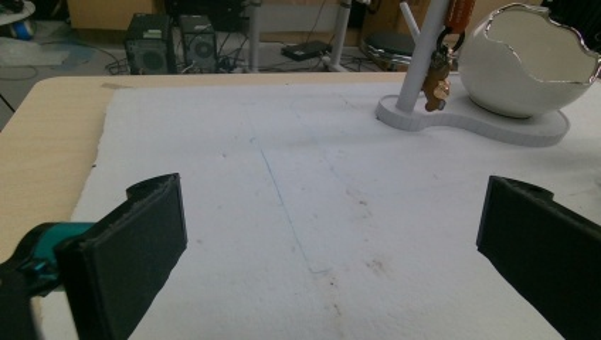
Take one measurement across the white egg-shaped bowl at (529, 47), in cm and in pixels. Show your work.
Actual span ≈ 12.5 cm
Edges: (481, 23), (564, 106)
Apparent span = √((564 − 481)² + (106 − 23)²) = 117 px
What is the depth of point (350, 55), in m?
2.42
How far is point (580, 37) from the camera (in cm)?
35.2
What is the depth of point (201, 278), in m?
0.17
